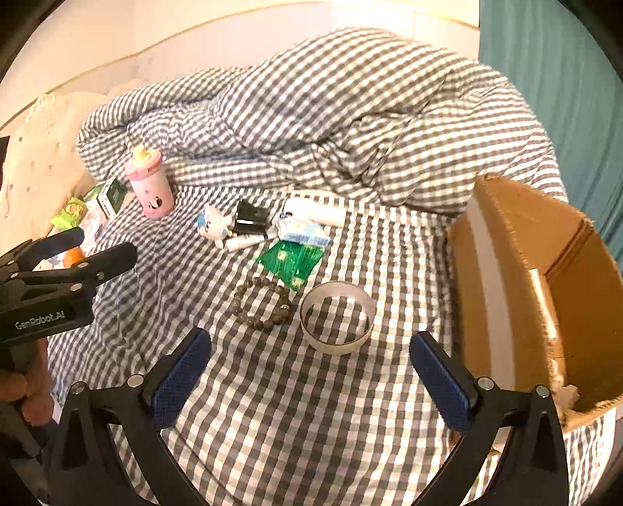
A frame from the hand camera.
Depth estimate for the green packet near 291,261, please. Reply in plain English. In camera coordinates, the green packet near 291,261 has a depth of 315 mm.
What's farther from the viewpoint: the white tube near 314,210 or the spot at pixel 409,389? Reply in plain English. In this photo, of the white tube near 314,210 and the spot at pixel 409,389, the more distant one is the white tube near 314,210.
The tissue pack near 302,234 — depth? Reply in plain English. The distance from the camera to the tissue pack near 302,234 comes out to 320 mm.
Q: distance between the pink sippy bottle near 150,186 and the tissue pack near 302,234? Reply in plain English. Measured in 3D, the distance from the pink sippy bottle near 150,186 to the tissue pack near 302,234 is 337 mm.
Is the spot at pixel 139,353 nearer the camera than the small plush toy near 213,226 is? Yes
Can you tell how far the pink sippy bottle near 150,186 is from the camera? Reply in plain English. The pink sippy bottle near 150,186 appears at a camera distance of 387 mm.
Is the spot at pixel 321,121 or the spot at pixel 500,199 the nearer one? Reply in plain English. Comparing the spot at pixel 321,121 and the spot at pixel 500,199, the smaller distance from the camera belongs to the spot at pixel 500,199.
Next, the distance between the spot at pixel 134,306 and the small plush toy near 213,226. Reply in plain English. The direct distance between the spot at pixel 134,306 and the small plush toy near 213,226 works out to 178 mm.
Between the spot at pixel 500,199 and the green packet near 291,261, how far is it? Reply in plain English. The actual distance between the green packet near 291,261 and the spot at pixel 500,199 is close to 291 mm.
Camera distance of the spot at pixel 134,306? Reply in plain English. The spot at pixel 134,306 has a depth from the camera of 286 mm.
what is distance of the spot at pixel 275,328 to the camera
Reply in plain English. The distance between the lens and the spot at pixel 275,328 is 270 mm.
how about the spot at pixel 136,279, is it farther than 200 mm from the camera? Yes
